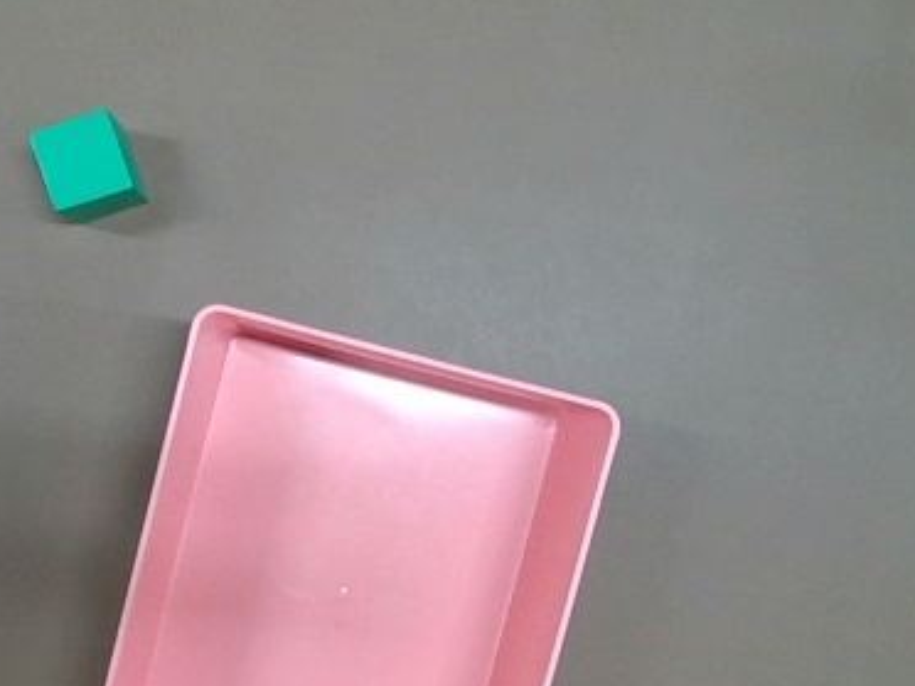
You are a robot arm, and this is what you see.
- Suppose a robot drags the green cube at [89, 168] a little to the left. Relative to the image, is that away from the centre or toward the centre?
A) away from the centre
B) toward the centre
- A
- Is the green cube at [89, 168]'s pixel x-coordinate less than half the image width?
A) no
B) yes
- B
